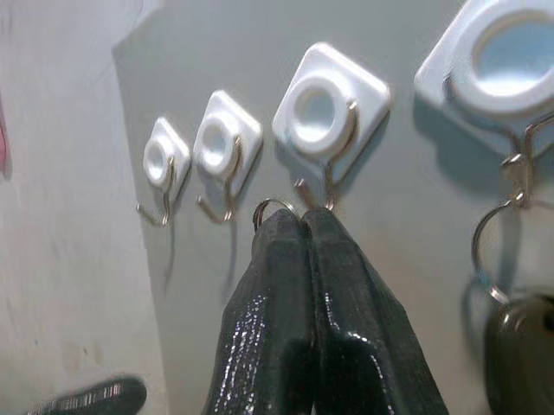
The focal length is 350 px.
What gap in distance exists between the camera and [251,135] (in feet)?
0.536

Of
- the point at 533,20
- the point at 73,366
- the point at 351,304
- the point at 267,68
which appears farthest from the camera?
the point at 73,366

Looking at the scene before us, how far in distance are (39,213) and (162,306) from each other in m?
0.323

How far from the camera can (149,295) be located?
287mm

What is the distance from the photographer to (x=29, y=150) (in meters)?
0.459

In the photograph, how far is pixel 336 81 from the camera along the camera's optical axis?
0.124 meters

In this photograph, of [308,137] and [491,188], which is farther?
[308,137]

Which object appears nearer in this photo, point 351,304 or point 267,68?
point 351,304

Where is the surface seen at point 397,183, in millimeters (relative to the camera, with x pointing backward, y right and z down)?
(-127, 43, -7)

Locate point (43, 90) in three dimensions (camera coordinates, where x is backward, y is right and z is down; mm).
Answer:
(-384, -256, -124)

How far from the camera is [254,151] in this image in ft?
0.543

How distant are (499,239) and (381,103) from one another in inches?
2.23

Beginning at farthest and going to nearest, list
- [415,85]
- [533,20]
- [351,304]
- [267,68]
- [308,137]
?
[267,68] > [308,137] > [415,85] > [533,20] > [351,304]

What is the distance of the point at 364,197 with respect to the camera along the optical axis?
0.136m

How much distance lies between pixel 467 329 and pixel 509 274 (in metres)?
0.023

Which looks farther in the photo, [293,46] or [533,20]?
[293,46]

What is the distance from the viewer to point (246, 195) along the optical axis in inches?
7.10

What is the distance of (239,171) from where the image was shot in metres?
0.174

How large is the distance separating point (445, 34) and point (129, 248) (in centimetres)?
27.6

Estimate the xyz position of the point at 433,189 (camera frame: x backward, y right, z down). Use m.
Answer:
(-0.118, 0.052, -0.005)

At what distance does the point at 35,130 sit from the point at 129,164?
253mm

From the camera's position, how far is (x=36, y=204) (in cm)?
48.2

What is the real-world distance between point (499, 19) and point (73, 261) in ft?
1.504
